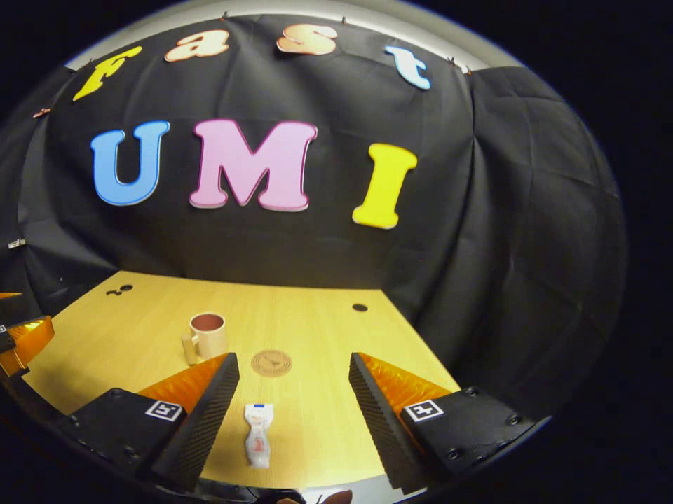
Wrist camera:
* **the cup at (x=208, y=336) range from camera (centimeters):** 36
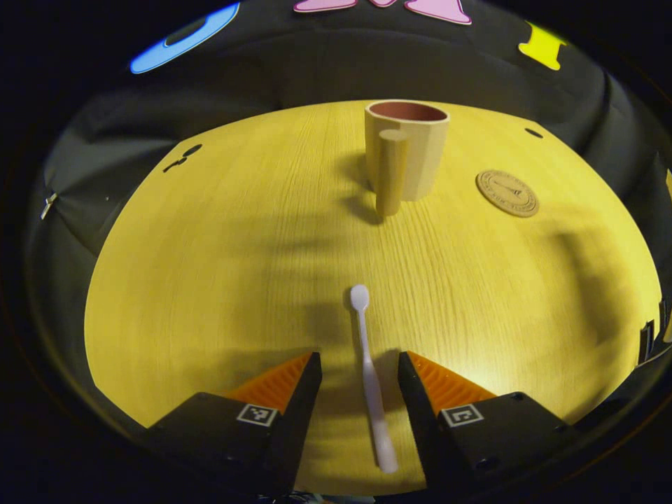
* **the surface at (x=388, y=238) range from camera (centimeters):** 20
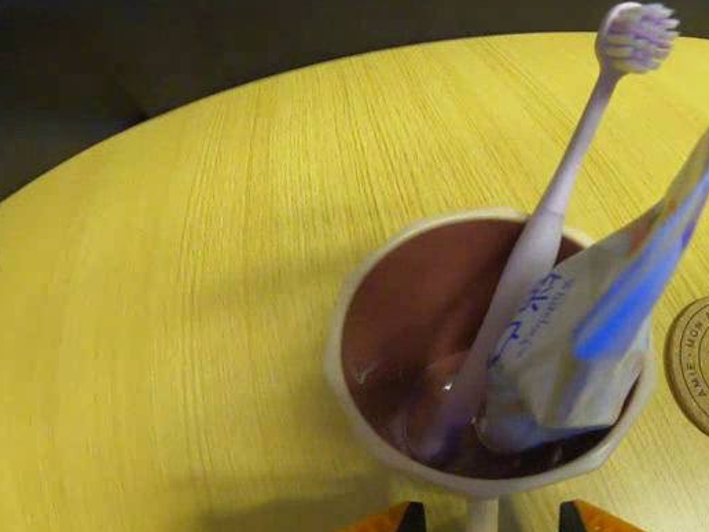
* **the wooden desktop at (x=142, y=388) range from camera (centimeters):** 22
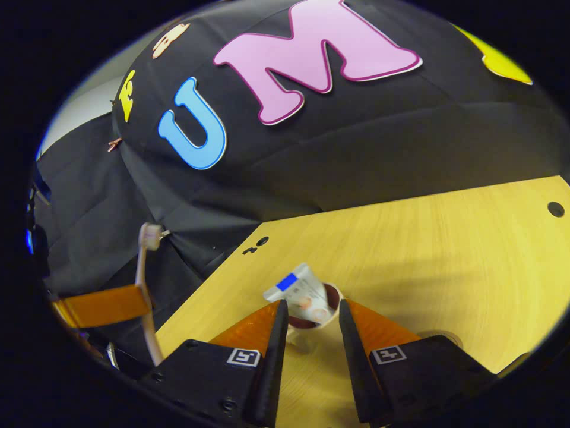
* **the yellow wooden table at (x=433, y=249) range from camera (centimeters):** 24
